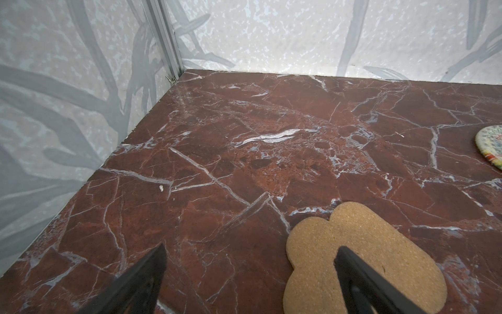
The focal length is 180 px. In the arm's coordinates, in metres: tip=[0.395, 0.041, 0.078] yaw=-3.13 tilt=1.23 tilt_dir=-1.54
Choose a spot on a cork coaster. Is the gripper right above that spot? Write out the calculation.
Cork coaster: at (320, 245)
Where the gripper would land: (253, 286)
Error right in the picture ≈ 0.060 m
Error up in the picture ≈ 0.025 m
Picture right, in the arm's axes = (cos(yaw), sin(yaw)) = (cos(-3.13), sin(-3.13)) = (-1.000, -0.012)
Picture up, in the arm's axes = (-sin(yaw), cos(yaw)) = (0.012, -1.000)
Move = error right * picture right + error up * picture up = 0.060 * (-1.000, -0.012) + 0.025 * (0.012, -1.000) = (-0.060, -0.026) m
New position = tip + move = (0.395, 0.041) + (-0.060, -0.026) = (0.335, 0.015) m
Length of the move = sqrt((-0.060)^2 + (-0.026)^2) = 0.065 m
Lined up (within 0.02 m)? 0.065 >= 0.02, so no
